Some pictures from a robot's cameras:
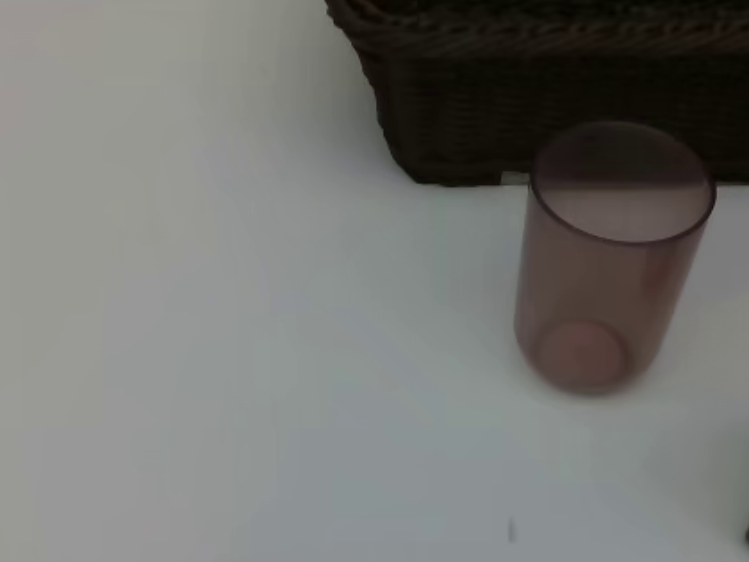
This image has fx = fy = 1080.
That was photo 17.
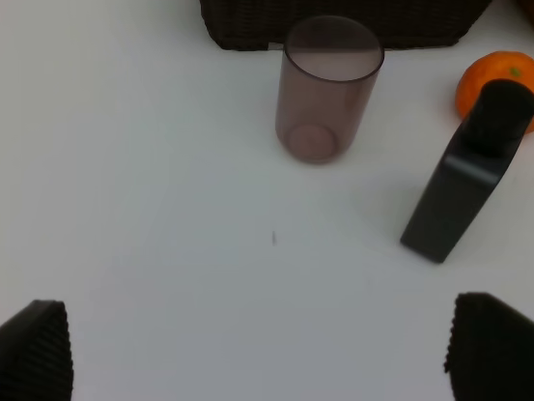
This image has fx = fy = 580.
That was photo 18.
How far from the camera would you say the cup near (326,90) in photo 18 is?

about 0.385 m

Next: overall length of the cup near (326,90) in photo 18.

about 0.112 m

